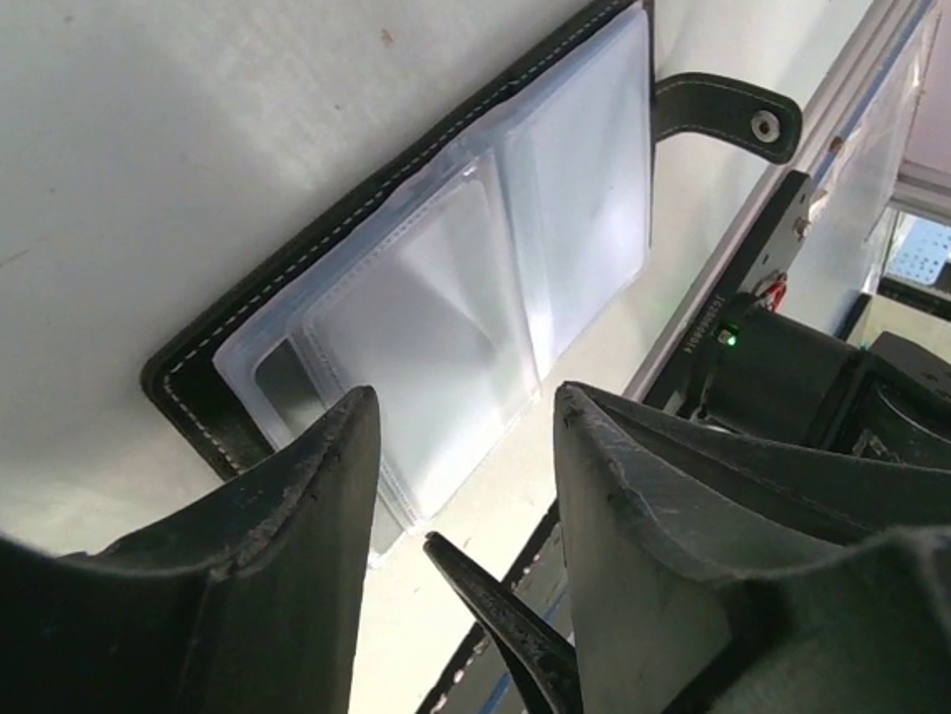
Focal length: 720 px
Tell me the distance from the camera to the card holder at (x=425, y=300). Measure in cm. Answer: 16.3 cm.
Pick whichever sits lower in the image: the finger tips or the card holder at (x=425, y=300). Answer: The finger tips.
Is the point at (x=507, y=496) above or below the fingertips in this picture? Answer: Below.
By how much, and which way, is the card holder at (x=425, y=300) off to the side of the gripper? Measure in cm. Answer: Left by 0.9 cm.
